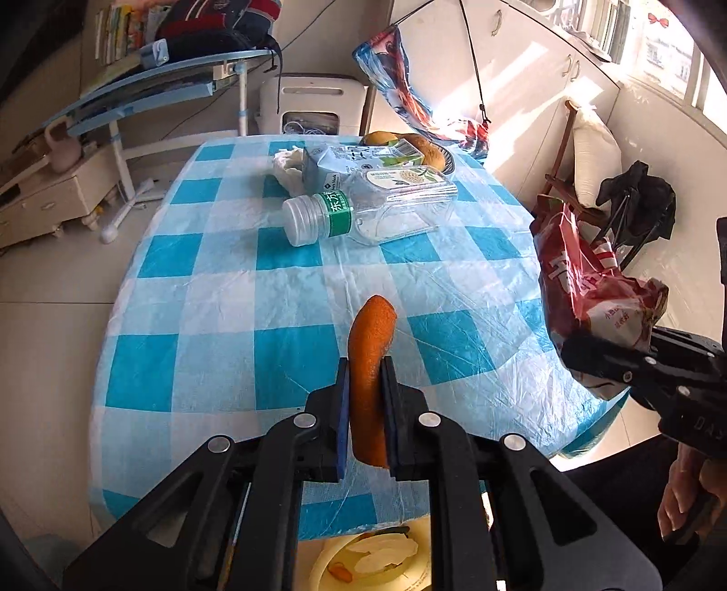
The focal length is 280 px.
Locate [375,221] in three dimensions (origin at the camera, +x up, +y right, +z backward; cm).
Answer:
(6.2, 1.2, -23.1)

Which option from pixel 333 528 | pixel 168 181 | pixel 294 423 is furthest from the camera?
pixel 168 181

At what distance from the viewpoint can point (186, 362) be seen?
15.1 cm

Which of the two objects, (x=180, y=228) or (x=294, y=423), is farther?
(x=180, y=228)

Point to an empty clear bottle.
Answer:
(363,211)

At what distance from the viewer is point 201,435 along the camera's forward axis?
4.89 inches

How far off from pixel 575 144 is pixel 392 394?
1416 millimetres

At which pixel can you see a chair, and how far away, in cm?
(559,148), 94.5 cm

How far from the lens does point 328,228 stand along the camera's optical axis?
0.214 metres

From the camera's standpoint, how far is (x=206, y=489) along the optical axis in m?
0.047

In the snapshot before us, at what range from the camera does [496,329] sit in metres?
0.208

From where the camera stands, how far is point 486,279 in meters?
0.246

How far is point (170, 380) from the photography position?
0.460 ft

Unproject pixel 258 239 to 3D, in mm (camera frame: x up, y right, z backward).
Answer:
(50, -92, -235)

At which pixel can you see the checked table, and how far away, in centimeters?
[218,318], 17.7 centimeters

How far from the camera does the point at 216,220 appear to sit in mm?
243

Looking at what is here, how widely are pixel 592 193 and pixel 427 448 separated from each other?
128.9cm

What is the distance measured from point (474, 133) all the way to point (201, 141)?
102.4cm

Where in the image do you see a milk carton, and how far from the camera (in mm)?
(355, 163), 246 mm

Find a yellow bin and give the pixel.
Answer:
(377,559)

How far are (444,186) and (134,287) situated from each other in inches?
11.44

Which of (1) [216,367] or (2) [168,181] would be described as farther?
(2) [168,181]

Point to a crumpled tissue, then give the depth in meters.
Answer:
[289, 169], 0.271 meters
